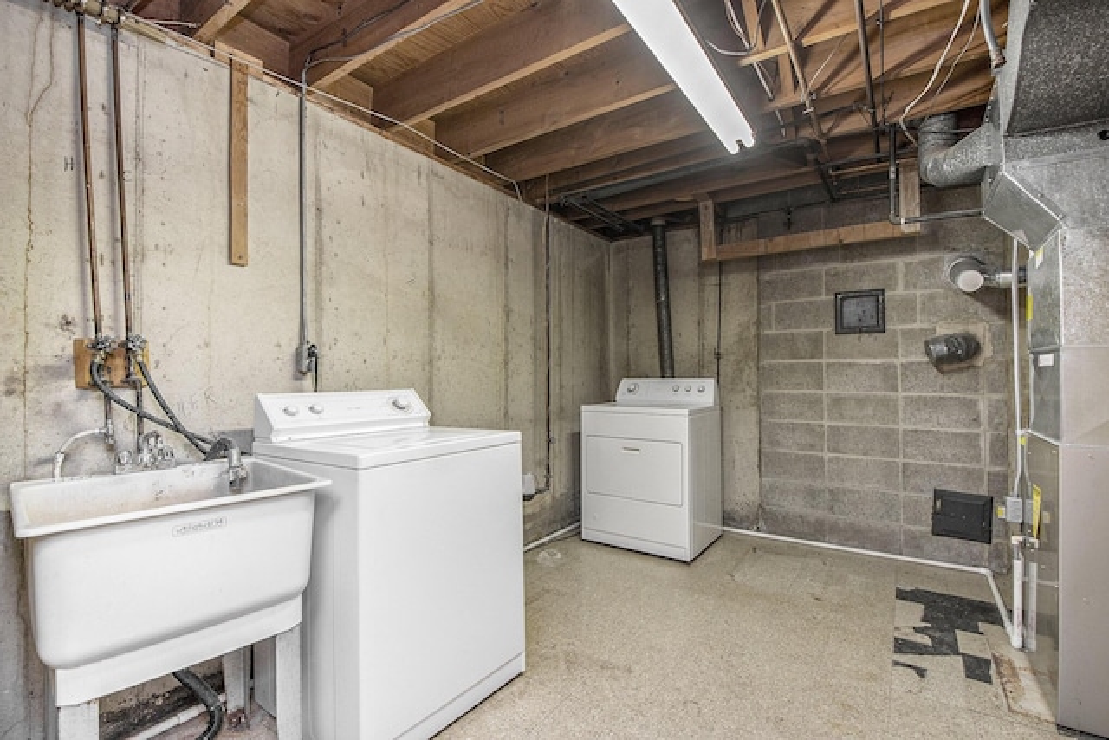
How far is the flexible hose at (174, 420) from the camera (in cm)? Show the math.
Opposite edges: (136, 361), (218, 455)
True size ≈ 41.1 cm
Apparent size = √((218 - 136)² + (455 - 361)²) = 125 px
Focal length ≈ 520 px
Depth = focal length × true size / apparent size = 520 × 41.1 / 125 = 171.0 cm
